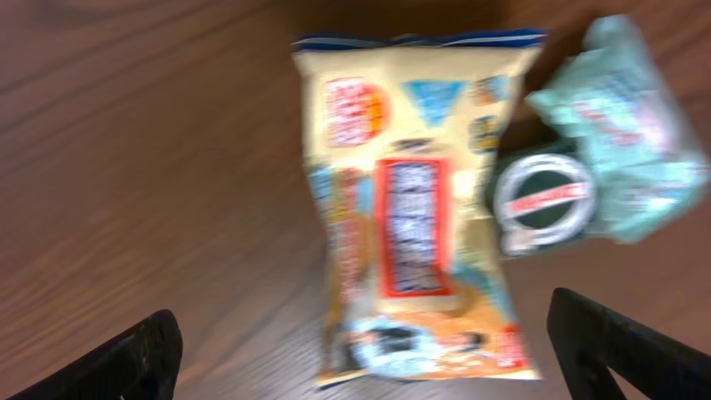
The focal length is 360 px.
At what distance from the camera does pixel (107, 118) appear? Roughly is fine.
242 mm.
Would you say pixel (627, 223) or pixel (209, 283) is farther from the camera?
Pixel (209, 283).
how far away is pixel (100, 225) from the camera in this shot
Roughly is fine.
249 mm.
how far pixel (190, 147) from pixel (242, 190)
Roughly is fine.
46 mm.
